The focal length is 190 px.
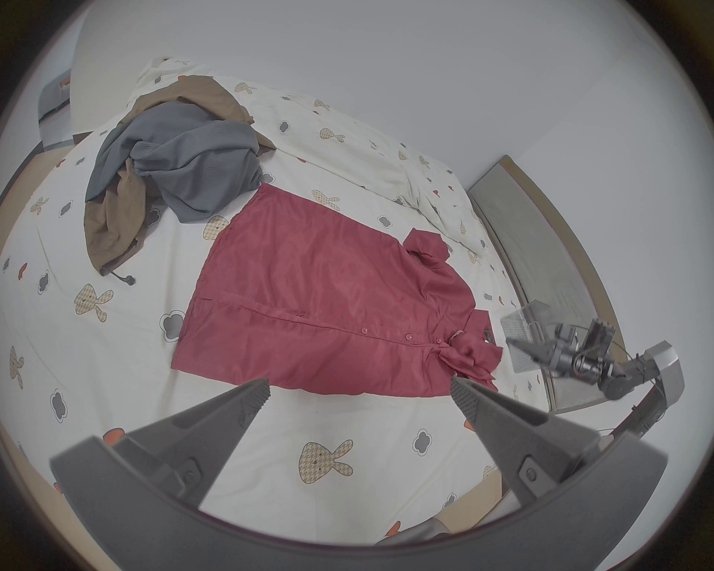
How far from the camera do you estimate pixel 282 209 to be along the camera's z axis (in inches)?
14.00

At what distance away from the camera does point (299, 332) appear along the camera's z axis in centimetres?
27.4

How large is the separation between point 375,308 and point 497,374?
0.441 m

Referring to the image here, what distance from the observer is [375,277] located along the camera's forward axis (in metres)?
0.378

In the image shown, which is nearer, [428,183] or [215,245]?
[215,245]

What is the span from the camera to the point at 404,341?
1.145 ft

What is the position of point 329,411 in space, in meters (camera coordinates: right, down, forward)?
(-0.038, 0.173, 0.240)

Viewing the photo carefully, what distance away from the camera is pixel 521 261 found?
84.1cm

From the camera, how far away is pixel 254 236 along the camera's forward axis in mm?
306

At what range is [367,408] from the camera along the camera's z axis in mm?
267

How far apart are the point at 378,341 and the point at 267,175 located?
1.454ft

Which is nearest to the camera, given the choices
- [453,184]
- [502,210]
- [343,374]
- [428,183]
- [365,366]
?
[343,374]

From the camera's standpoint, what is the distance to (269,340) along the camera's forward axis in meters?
0.247

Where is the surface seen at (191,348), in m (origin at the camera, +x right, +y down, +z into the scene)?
(-0.197, 0.073, 0.180)

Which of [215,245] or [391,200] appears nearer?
[215,245]

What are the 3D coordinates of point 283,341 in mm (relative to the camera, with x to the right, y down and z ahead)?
(-103, 76, 257)

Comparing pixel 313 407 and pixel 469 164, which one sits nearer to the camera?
pixel 313 407

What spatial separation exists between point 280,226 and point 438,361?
0.407 metres

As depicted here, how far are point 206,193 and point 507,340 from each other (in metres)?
0.918

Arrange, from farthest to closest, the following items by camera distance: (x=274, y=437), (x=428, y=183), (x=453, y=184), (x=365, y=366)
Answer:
(x=453, y=184) → (x=428, y=183) → (x=365, y=366) → (x=274, y=437)

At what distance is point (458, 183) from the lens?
0.896 metres

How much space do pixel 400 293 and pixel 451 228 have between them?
431mm

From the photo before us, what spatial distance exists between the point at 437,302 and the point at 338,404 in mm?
317
